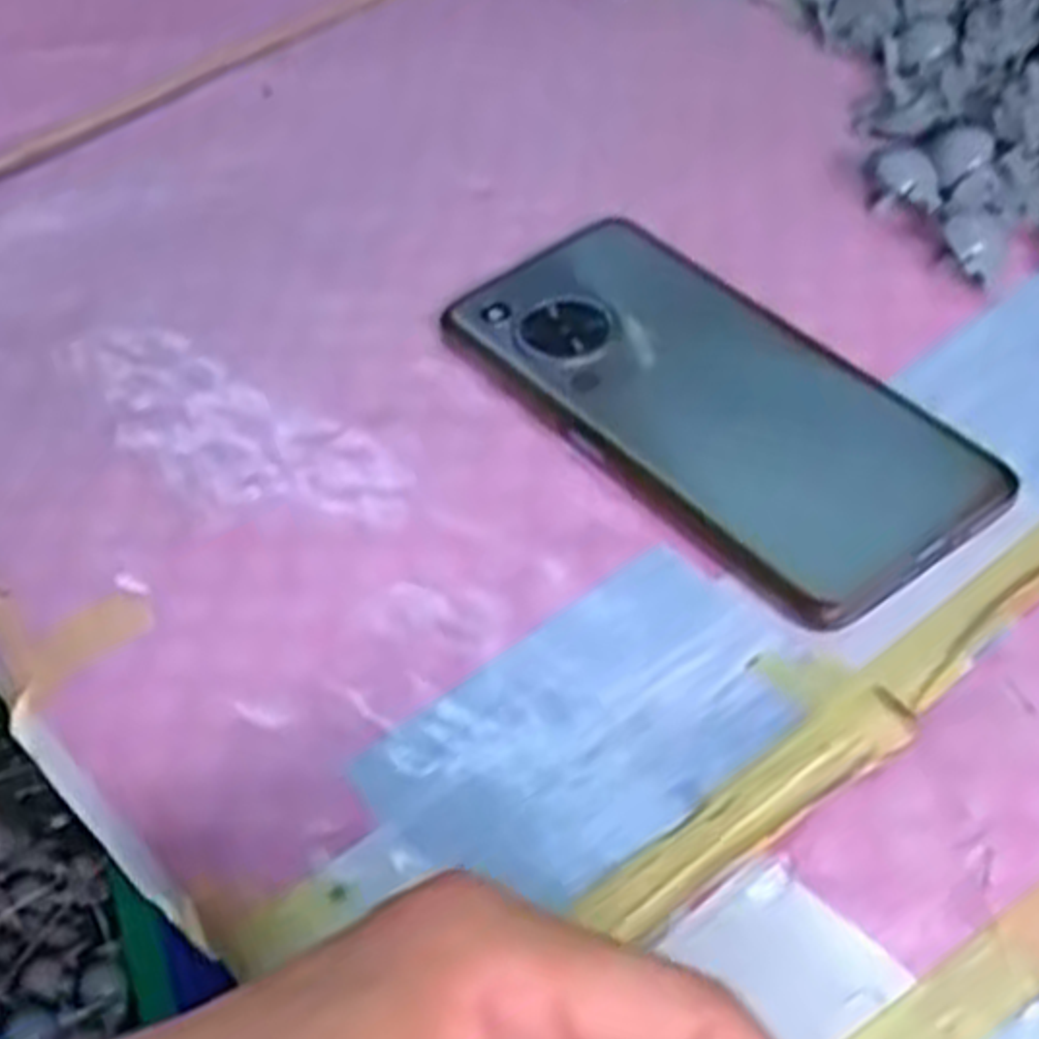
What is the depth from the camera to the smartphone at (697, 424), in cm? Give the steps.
Edges: (497, 275), (934, 566)
Real size parallel to the image plane ≈ 15.2 cm
Size in the image = sqrt((934 - 497)^2 + (566 - 275)^2) = 525 px
Focal length ≈ 1540 px
Depth = focal length * real size / size in the image = 1540 * 15.2 / 525 = 44.6 cm
